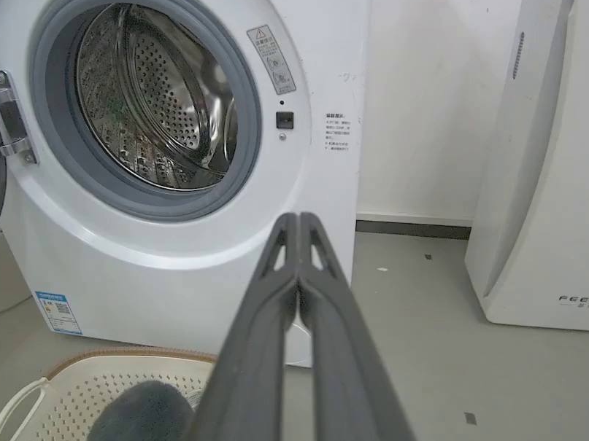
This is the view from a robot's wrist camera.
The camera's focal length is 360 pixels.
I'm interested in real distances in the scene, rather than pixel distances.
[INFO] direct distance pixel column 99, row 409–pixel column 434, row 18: 100.3 cm
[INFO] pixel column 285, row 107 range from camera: 44.5 cm
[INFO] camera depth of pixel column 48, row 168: 55.6 cm
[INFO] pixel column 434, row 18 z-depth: 77.0 cm
